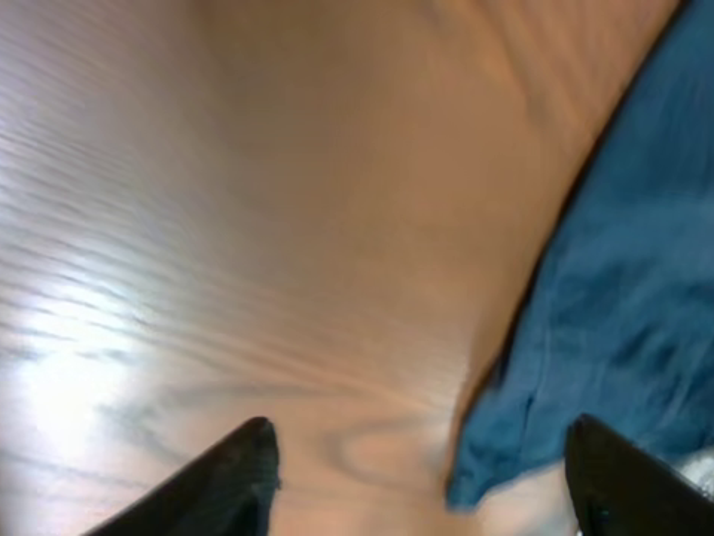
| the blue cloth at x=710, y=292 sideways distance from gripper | right 24.3 cm |
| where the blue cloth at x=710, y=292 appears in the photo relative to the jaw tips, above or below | above |
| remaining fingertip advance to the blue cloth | 28.4 cm |
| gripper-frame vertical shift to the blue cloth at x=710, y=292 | down 12.3 cm |
